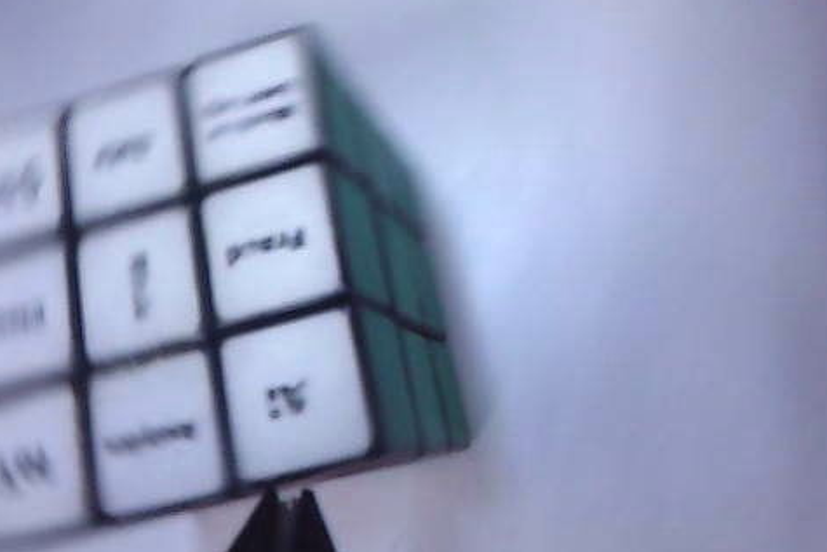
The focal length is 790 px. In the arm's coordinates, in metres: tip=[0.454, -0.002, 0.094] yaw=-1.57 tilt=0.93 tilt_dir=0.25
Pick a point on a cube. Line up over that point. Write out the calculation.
Cube: at (204, 289)
Where the gripper would land: (408, 497)
Offset right in the image ≈ -0.011 m
Offset up in the image ≈ 0.026 m
Image right, in the arm's axes = (cos(yaw), sin(yaw)) = (cos(-1.57), sin(-1.57)) = (0.001, -1.000)
Image up, in the arm's axes = (-sin(yaw), cos(yaw)) = (1.000, 0.001)
Move = offset right × image right + offset up × image up = -0.011 × (0.001, -1.000) + 0.026 × (1.000, 0.001) = (0.026, 0.011) m
New position = tip + move = (0.454, -0.002) + (0.026, 0.011) = (0.480, 0.009) m
Distance to move = √(0.026² + 0.011²) = 0.028 m
Already lined up (within 0.02 m)? 0.028 ≥ 0.02, so no
